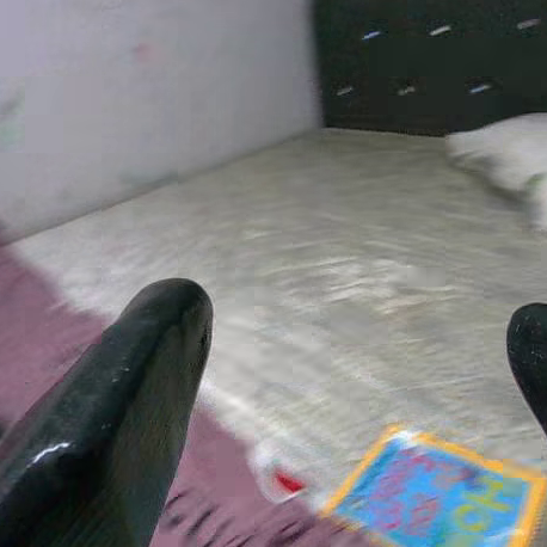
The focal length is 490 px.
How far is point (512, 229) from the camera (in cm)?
100.9
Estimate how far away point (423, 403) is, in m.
0.618
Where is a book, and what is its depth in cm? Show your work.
Pixel: (437, 501)
Endpoints: (346, 478), (533, 540)
Size in the image = sqrt((533 - 346)**2 + (540 - 478)**2) = 197 px
True size ~ 19.1 cm
Distance = focal length * true size / size in the image = 490 * 19.1 / 197 = 47.5 cm
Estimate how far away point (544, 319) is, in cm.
9.1
